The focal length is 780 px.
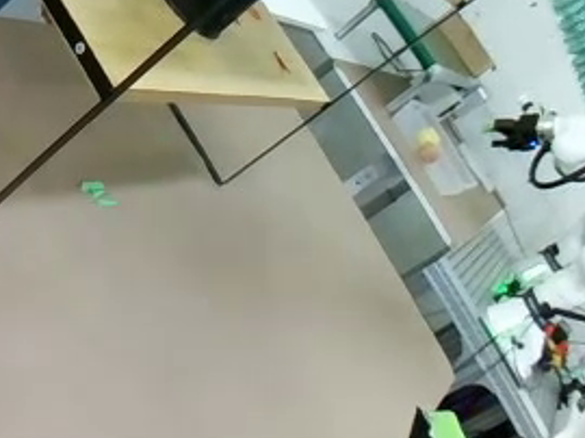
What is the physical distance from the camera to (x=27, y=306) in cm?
54.9

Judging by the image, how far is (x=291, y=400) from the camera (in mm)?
782

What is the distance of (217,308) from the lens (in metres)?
0.770

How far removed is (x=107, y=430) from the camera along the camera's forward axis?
54.3 cm

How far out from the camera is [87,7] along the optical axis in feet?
1.665

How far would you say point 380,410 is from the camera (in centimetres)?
94.0

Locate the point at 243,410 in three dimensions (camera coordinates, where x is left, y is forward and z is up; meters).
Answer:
(0.042, 0.702, -0.176)

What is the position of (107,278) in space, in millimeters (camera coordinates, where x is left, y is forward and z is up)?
(156, 648, -51)

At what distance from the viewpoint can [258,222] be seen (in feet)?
3.163

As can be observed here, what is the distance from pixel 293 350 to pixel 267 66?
309mm

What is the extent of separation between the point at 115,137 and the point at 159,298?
198mm

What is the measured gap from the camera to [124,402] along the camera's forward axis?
0.576m

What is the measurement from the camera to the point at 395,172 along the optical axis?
233.1 cm

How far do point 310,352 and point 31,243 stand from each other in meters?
0.390

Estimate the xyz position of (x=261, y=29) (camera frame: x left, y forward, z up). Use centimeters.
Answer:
(2.9, 79.9, 19.7)
